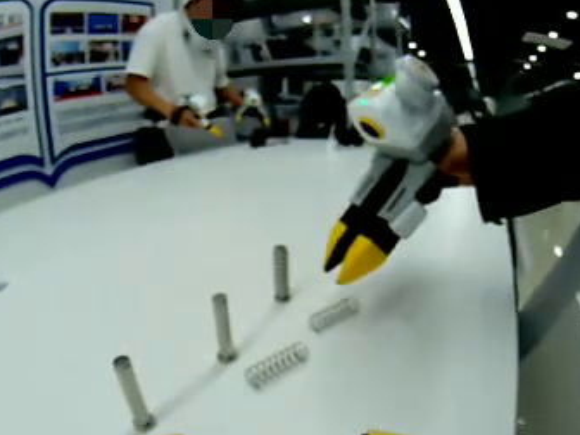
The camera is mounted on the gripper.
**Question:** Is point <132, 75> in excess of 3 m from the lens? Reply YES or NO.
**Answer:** NO

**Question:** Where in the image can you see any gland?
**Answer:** not in frame

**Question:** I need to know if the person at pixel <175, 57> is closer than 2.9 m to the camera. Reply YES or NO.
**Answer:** YES

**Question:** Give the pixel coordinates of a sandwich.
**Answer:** no sandwich visible

